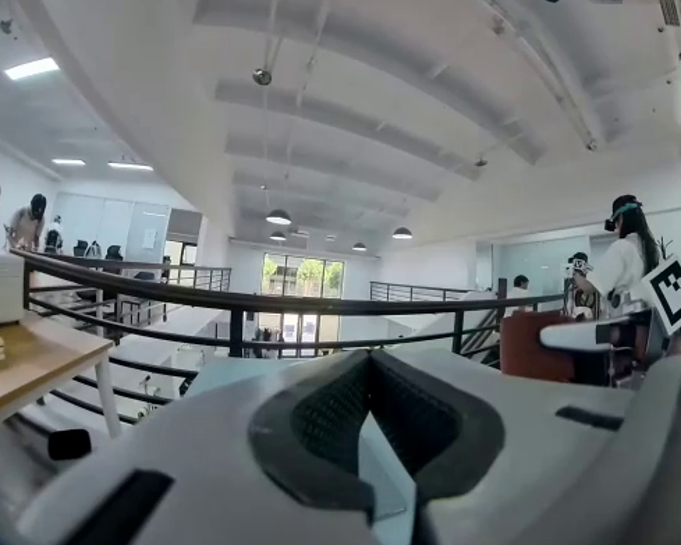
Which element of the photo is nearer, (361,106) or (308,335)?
(361,106)

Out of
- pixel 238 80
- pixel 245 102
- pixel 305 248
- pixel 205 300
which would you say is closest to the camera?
pixel 205 300

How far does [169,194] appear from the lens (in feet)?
12.796

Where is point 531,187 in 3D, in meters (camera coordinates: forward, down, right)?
(2.931, -1.580, 3.727)

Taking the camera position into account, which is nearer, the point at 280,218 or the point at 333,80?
the point at 333,80

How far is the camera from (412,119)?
280.5 centimetres

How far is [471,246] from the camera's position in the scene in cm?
452.2

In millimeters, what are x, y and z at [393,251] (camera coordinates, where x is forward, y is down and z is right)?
(6825, -684, 1762)

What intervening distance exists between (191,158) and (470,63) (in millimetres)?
4115

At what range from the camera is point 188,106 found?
1988 mm

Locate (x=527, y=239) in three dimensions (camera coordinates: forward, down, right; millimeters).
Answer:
(4012, -711, 4613)

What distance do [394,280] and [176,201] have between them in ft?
20.773

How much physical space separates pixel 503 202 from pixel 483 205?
47.8 cm

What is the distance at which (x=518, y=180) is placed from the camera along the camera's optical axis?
3.143 meters

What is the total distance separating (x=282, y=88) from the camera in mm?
2411

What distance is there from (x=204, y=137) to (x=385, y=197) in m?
4.434

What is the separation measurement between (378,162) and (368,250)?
3.317m

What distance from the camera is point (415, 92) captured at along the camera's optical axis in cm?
221.8

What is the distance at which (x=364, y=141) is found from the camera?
3.557m

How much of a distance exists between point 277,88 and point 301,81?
421mm

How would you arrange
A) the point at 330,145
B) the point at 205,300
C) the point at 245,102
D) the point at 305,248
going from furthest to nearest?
the point at 305,248 > the point at 330,145 > the point at 245,102 > the point at 205,300

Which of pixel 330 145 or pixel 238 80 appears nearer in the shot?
pixel 238 80

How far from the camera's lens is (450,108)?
6.909ft
